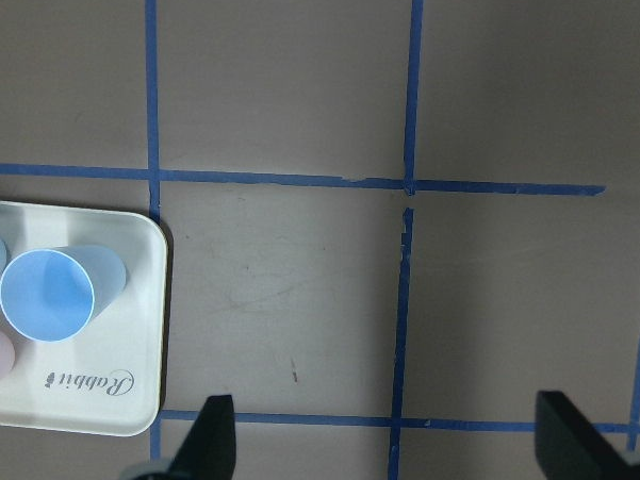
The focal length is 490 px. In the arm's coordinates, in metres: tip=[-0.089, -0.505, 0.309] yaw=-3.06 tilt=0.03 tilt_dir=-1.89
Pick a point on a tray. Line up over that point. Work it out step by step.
Tray: pixel (93, 383)
Where the gripper would land: (355, 259)
Error right in the picture ≈ -0.262 m
Error up in the picture ≈ -0.120 m
Picture right, in the arm's axes = (cos(yaw), sin(yaw)) = (cos(-3.06), sin(-3.06)) = (-0.997, -0.082)
Picture up, in the arm's axes = (-sin(yaw), cos(yaw)) = (0.082, -0.997)
Move = error right * picture right + error up * picture up = -0.262 * (-0.997, -0.082) + (-0.120) * (0.082, -0.997) = (0.251, 0.141) m
Target = tip + move = (-0.089, -0.505) + (0.251, 0.141) = (0.162, -0.364) m
Distance to move = sqrt(0.251^2 + 0.141^2) = 0.288 m
Lined up before the move (within 0.02 m)? 0.288 >= 0.02, so no
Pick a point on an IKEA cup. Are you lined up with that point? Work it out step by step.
IKEA cup: pixel (55, 288)
Where the gripper would land: (355, 259)
Error right in the picture ≈ -0.273 m
Error up in the picture ≈ -0.018 m
Picture right, in the arm's axes = (cos(yaw), sin(yaw)) = (cos(-3.06), sin(-3.06)) = (-0.997, -0.082)
Picture up, in the arm's axes = (-sin(yaw), cos(yaw)) = (0.082, -0.997)
Move = error right * picture right + error up * picture up = -0.273 * (-0.997, -0.082) + (-0.018) * (0.082, -0.997) = (0.271, 0.040) m
Target = tip + move = (-0.089, -0.505) + (0.271, 0.040) = (0.182, -0.465) m
Distance to move = sqrt(0.271^2 + 0.040^2) = 0.274 m
Lined up (within 0.02 m)? 0.274 >= 0.02, so no
